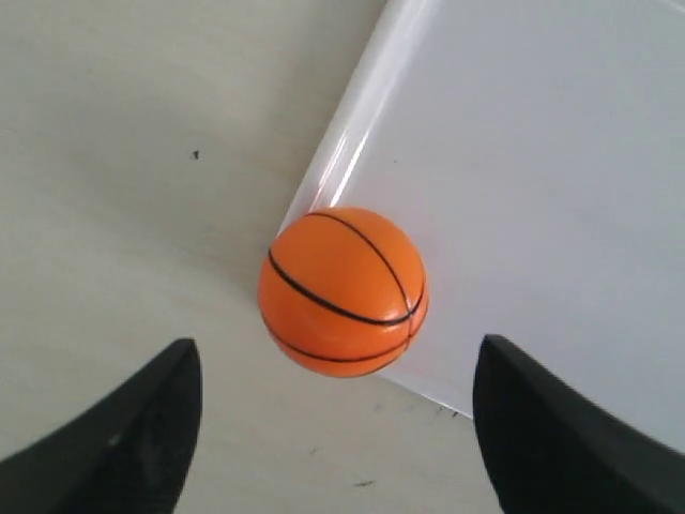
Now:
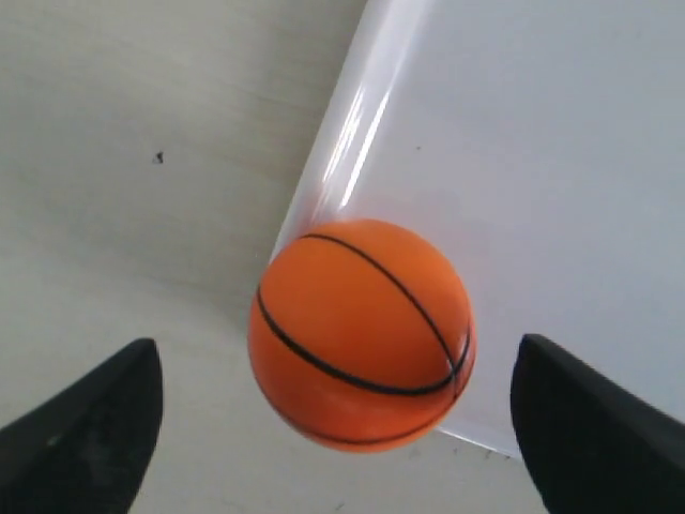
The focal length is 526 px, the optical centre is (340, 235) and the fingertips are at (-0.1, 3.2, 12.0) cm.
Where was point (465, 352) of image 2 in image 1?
[418, 303]
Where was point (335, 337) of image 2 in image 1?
[329, 282]
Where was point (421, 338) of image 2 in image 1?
[389, 288]
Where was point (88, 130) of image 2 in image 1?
[141, 129]
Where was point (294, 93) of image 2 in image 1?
[304, 114]
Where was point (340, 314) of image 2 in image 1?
[333, 266]
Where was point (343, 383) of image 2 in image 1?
[333, 314]
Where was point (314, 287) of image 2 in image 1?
[314, 247]
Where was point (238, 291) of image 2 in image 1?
[247, 265]
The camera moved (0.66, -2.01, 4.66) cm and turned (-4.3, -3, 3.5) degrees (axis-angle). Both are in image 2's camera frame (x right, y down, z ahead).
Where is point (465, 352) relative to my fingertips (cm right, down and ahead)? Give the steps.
Same point in image 1: (418, 303)
Lens distortion: small
With the camera's turn undone = (418, 303) rotated by (4.3, 3, -3.5) degrees = (449, 258)
Shift in y = 258 - 352 = -94 px
Pixels from centre = 258 - 235 = 23 px
Depth = (focal length × move down - pixels from centre × move ahead) / shift = (526 × (-2.01) - 23 × 4.66) / (-94) = (-1057.26 - 107.18) / (-94) = -1164.44 / (-94) = 12.4 cm
Right of the camera = (x - centre x) × depth / focal length = (465 - 340) × 12.4 / 526 = 2.9 cm
Down from the camera = (y - centre y) × depth / focal length = (352 - 235) × 12.4 / 526 = 2.8 cm
Offset = (right, down, depth) - fingertips = (2.9, 2.8, 12.4) - (-0.1, 3.2, 12.0) = (3.0, -0.4, 0.4) cm
Between the fingers? maybe
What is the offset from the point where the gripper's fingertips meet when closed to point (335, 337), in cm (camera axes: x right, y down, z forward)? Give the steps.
Same point in image 1: (329, 282)
Lens distortion: small
With the camera's turn undone = (329, 282) rotated by (4.3, 3, -3.5) degrees = (358, 242)
Shift in y = 242 - 337 = -95 px
Pixels from centre = 242 - 235 = 7 px
Depth = (focal length × move down - pixels from centre × move ahead) / shift = (526 × (-2.01) - 7 × 4.66) / (-95) = (-1057.26 - 32.62) / (-95) = -1089.88 / (-95) = 11.5 cm
Right of the camera = (x - centre x) × depth / focal length = (335 - 340) × 11.5 / 526 = -0.1 cm
Down from the camera = (y - centre y) × depth / focal length = (337 - 235) × 11.5 / 526 = 2.2 cm
Offset = (right, down, depth) - fingertips = (-0.1, 2.2, 11.5) - (-0.1, 3.2, 12.0) = (0.0, -1.0, -0.5) cm
Between the fingers? maybe
